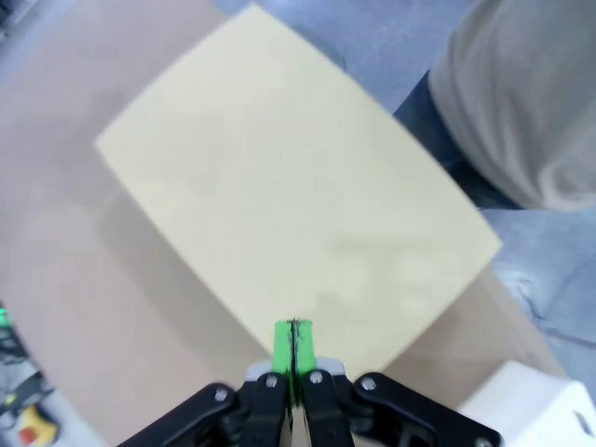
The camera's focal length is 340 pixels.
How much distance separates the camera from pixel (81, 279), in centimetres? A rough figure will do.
47 cm
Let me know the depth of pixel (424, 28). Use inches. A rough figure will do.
46 in
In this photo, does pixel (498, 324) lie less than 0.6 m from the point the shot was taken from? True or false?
true
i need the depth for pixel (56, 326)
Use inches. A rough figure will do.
19 in
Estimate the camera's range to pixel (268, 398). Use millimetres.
86 mm
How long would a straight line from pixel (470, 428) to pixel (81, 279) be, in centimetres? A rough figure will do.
56 cm
